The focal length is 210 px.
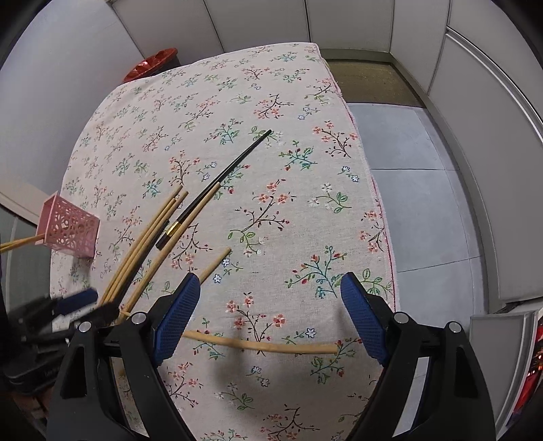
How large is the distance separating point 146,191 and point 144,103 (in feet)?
0.879

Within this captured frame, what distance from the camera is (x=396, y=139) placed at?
0.566 m

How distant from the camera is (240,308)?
177 mm

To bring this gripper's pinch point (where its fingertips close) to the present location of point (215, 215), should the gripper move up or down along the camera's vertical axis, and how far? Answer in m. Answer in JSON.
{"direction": "up", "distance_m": 0.044}

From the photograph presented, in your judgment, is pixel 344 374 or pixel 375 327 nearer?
pixel 375 327

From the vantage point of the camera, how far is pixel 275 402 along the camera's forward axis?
137mm

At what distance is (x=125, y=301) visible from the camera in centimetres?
20.3

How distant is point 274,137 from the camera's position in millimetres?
242

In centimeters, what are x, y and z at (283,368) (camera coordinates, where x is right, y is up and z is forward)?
(1.0, -12.8, 15.0)

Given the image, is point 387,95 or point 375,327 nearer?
point 375,327

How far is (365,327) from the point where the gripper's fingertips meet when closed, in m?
0.065

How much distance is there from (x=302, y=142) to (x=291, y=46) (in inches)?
11.62

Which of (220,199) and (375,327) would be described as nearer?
(375,327)

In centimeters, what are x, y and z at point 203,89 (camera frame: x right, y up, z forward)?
(-12.5, 24.4, 31.4)

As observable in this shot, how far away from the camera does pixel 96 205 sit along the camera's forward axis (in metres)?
0.276

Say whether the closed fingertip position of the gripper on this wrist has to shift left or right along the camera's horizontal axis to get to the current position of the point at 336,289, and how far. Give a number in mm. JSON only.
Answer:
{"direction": "right", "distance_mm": 55}

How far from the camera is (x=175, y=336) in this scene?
77 millimetres

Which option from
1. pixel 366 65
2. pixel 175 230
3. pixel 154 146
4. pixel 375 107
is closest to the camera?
pixel 175 230

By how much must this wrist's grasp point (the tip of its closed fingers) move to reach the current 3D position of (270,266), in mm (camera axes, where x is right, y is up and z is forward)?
(-2, -4, 58)

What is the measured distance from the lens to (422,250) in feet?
1.454

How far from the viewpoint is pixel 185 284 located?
99 mm

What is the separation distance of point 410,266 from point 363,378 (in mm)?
413

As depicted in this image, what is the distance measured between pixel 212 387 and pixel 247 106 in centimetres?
35.2

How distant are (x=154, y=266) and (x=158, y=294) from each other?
32 mm

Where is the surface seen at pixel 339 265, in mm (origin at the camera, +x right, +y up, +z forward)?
(59, -38, 174)

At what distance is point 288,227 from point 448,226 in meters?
0.549

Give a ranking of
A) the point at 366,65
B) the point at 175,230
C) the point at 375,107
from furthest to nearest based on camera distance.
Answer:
the point at 366,65 > the point at 375,107 > the point at 175,230
